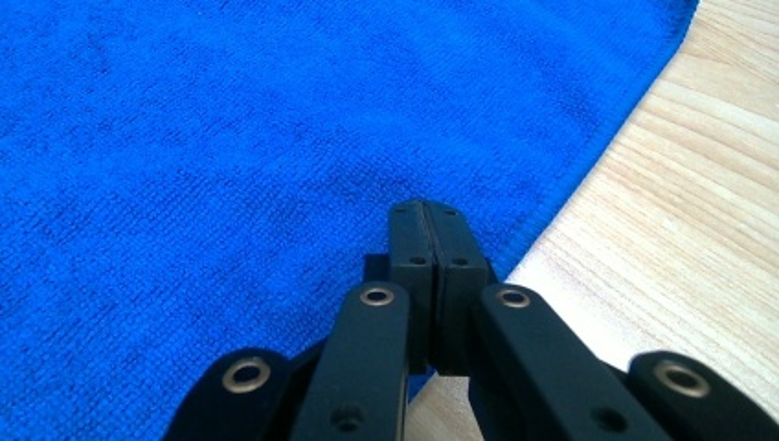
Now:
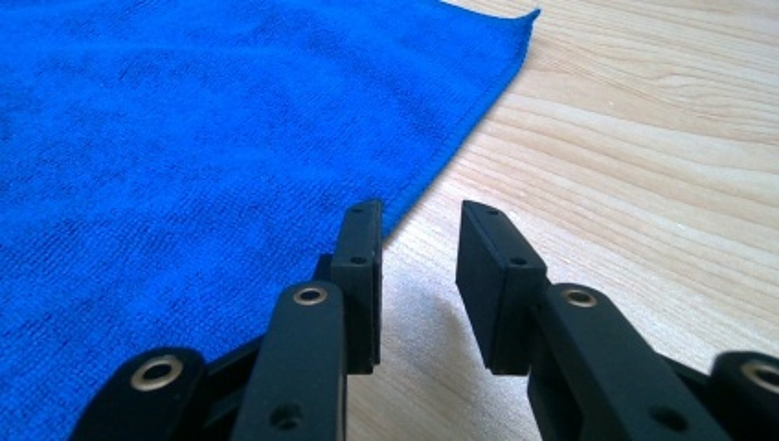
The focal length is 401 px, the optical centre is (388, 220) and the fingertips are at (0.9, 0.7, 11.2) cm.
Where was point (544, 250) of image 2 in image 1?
[704, 269]
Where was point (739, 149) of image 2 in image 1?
out of view
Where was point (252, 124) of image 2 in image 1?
[377, 80]
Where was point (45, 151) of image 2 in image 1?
[147, 89]
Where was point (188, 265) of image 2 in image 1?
[323, 241]
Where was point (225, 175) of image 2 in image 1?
[363, 141]
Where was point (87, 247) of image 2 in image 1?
[209, 207]
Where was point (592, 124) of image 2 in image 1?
[756, 128]
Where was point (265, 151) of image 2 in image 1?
[397, 115]
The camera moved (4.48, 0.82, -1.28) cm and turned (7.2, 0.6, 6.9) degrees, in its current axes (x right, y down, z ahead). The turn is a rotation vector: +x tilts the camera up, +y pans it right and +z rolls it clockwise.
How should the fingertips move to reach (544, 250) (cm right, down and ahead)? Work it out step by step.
In image 1: (704, 269)
Lens distortion: small
Corrected for the turn = (704, 269) rotated by (-7.2, -0.6, -6.9) degrees = (709, 282)
Disparity in x = 709 − 544 = 165 px
Pixels from centre = 709 − 388 = 321 px
Depth = (focal length × move right − pixels from centre × move ahead) / disparity = (401 × 4.48 − 321 × (-1.28)) / 165 = (1796.48 − (-410.88)) / 165 = 2207.36 / 165 = 13.4 cm
Right of the camera = (x − centre x) × depth / focal length = (544 − 388) × 13.4 / 401 = 5.2 cm
Down from the camera = (y − centre y) × depth / focal length = (250 − 220) × 13.4 / 401 = 1.0 cm
From the fingertips = (right, down, depth) − fingertips = (5.2, 1.0, 13.4) − (0.9, 0.7, 11.2) = (4.3, 0.3, 2.2) cm
Between the fingers? no
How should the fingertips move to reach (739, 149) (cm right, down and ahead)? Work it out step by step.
In image 1: out of view, so can't triangulate
Depth ≈ 15.3 cm
Right of the camera = (x − centre x) × depth / focal length = (739 − 388) × 15.3 / 401 = 13.4 cm
Down from the camera = (y − centre y) × depth / focal length = (149 − 220) × 15.3 / 401 = -2.7 cm
From the fingertips = (right, down, depth) − fingertips = (13.4, -2.7, 15.3) − (0.9, 0.7, 11.2) = (12.5, -3.4, 4.1) cm
Between the fingers? no
